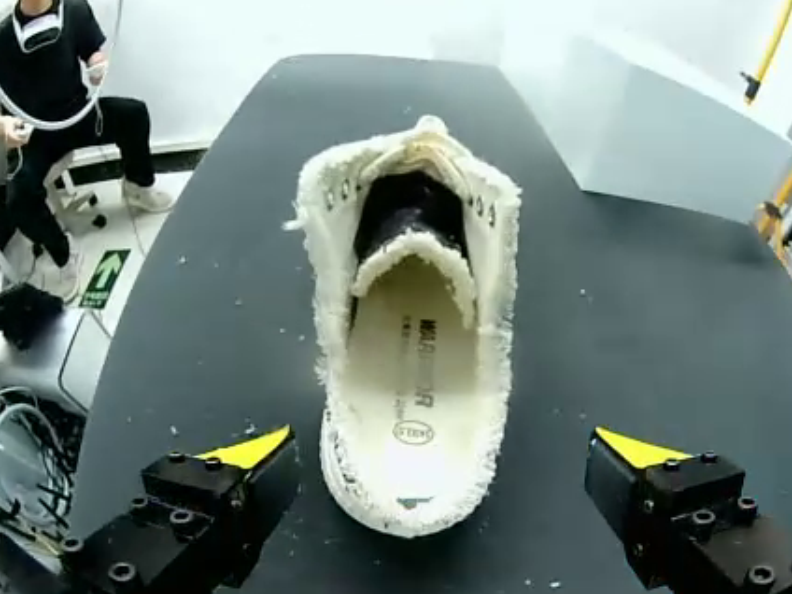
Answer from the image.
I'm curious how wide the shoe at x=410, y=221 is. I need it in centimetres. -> I'd say 7.6 cm.
